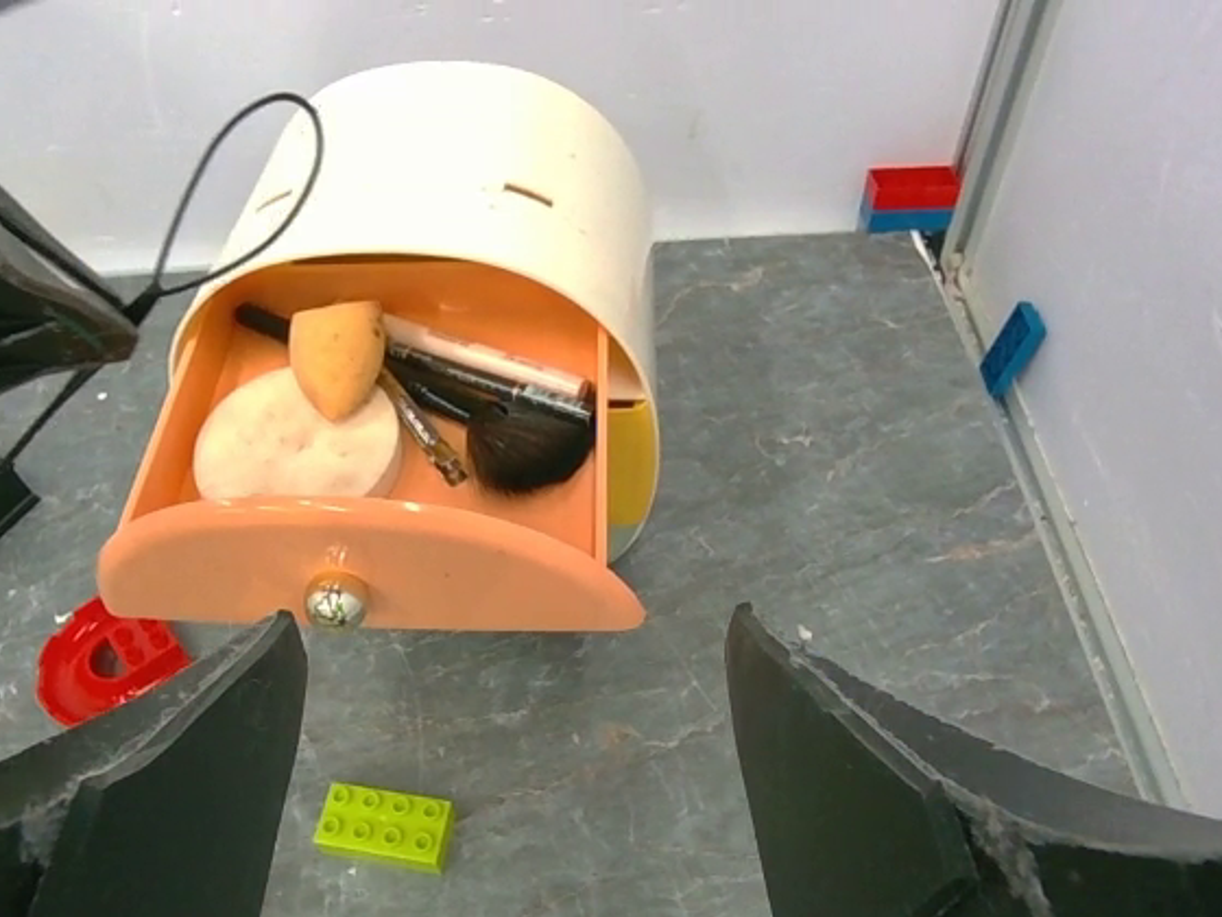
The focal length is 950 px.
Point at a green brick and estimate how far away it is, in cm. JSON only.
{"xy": [382, 824], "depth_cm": 46.7}
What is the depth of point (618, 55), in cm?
68.2
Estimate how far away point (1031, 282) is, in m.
0.668
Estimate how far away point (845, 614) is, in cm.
54.0
